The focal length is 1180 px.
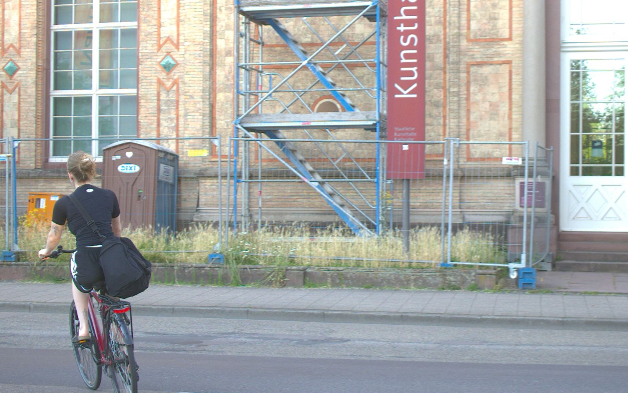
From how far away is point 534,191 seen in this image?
20903 millimetres

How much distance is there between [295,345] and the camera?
12.6 meters

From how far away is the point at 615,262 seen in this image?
2059 cm

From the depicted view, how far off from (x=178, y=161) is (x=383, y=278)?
688cm

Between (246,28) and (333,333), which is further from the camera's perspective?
(246,28)

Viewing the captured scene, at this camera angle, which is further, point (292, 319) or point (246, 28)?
point (246, 28)

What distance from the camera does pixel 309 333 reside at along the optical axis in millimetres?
13820

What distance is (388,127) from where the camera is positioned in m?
19.9

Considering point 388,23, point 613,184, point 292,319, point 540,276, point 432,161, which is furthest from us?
point 613,184

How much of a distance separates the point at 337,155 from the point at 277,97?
1675 mm

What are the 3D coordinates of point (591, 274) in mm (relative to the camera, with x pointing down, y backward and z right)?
(1320, -20115, 4720)

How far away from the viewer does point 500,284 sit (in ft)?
56.8

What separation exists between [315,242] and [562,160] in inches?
190

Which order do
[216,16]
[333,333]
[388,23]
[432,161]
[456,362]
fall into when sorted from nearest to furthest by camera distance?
[456,362], [333,333], [432,161], [388,23], [216,16]

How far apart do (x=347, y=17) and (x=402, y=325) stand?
8.79m

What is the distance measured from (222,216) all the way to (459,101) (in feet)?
16.4

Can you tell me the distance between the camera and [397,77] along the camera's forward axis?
21089 millimetres

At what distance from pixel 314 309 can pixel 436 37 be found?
5.38 metres

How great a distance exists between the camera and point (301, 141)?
22550 mm

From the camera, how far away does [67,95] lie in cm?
2522

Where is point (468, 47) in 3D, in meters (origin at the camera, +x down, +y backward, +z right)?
(-2.72, -21.76, 2.84)

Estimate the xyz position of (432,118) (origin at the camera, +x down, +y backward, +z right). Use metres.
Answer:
(-1.42, -21.74, 2.18)

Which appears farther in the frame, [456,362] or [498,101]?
[498,101]
